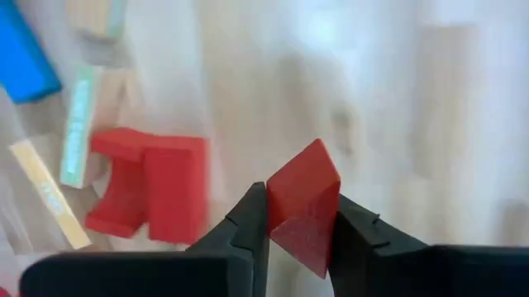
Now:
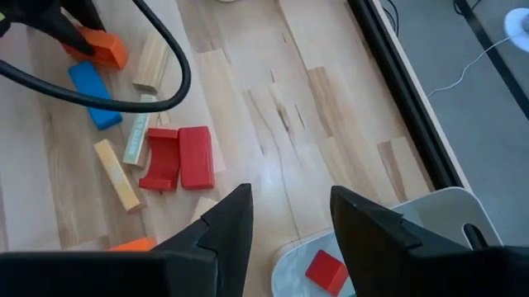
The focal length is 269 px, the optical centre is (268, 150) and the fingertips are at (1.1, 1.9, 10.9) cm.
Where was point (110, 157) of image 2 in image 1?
[39, 171]
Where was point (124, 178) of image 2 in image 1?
[66, 209]
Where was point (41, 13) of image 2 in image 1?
out of view
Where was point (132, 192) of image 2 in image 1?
[80, 228]
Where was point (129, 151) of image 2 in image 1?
[67, 167]
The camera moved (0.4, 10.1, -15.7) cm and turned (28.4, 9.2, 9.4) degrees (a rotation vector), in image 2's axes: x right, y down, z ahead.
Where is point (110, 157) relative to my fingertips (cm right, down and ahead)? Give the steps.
In image 1: (39, 171)
Lens distortion: small
Without the rotation = (39, 171) rotated by (-28.4, -9.2, -9.4) degrees = (-105, 412)
Shift in y = 412 - 157 = 255 px
Pixels from centre = 412 - 150 = 262 px
Depth = (focal length × move down - pixels from centre × move ahead) / shift = (269 × 10.1 - 262 × (-15.7)) / 255 = (2716.9 - (-4113.4)) / 255 = 6830.3 / 255 = 26.8 cm
Right of the camera ≈ -15.9 cm
Down from the camera ≈ 0.7 cm
From the fingertips = (right, down, depth) - fingertips = (-15.9, 0.7, 26.8) - (1.1, 1.9, 10.9) = (-17.0, -1.2, 15.9) cm
Between the fingers? no
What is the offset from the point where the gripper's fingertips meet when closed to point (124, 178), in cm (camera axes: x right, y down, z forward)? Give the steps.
In image 1: (66, 209)
Lens distortion: small
Without the rotation = (66, 209) rotated by (-28.4, -9.2, -9.4) degrees = (-78, 479)
Shift in y = 479 - 178 = 301 px
Pixels from centre = 479 - 150 = 329 px
Depth = (focal length × move down - pixels from centre × move ahead) / shift = (269 × 10.1 - 329 × (-15.7)) / 301 = (2716.9 - (-5165.3)) / 301 = 7882.2 / 301 = 26.2 cm
Right of the camera ≈ -14.2 cm
Down from the camera ≈ 2.8 cm
From the fingertips = (right, down, depth) - fingertips = (-14.2, 2.8, 26.2) - (1.1, 1.9, 10.9) = (-15.3, 0.9, 15.3) cm
Between the fingers? no
